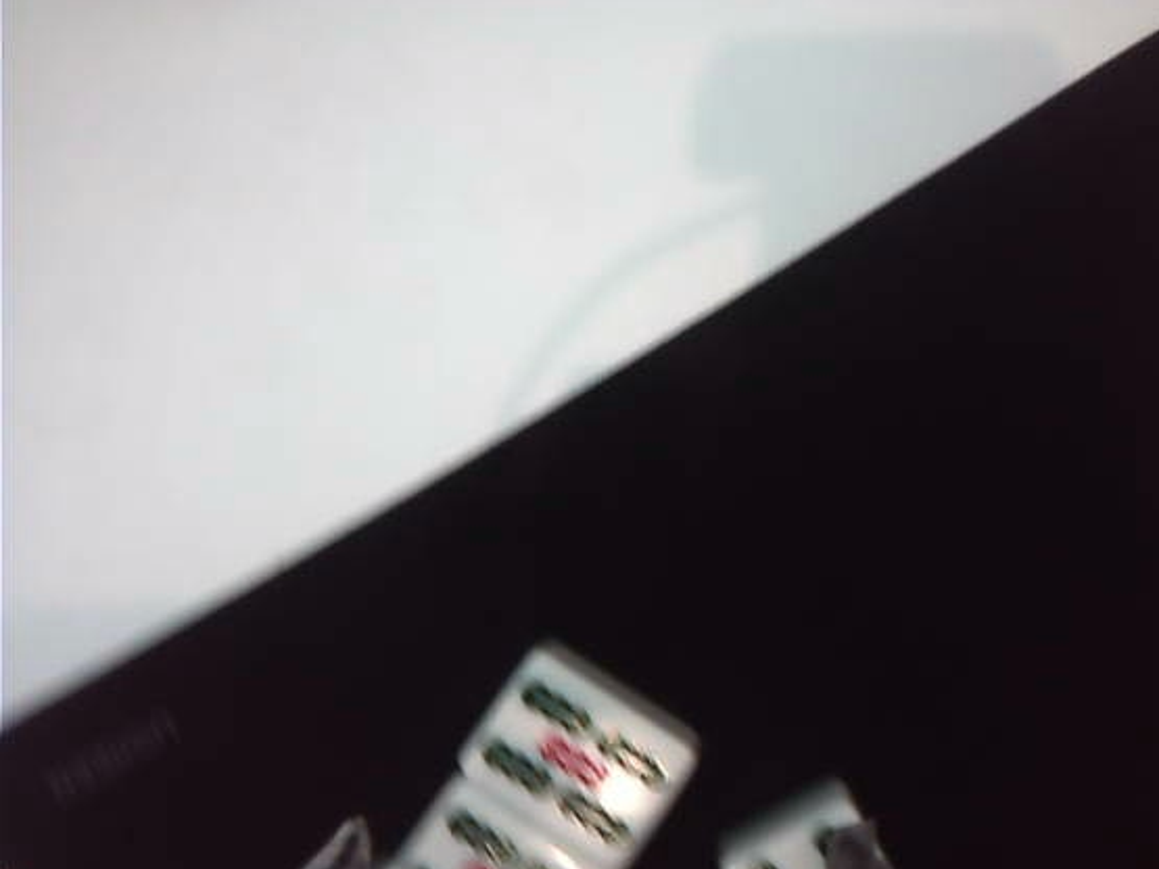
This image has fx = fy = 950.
the mahjong tile seen at (577, 753) grip opening	4.5 cm
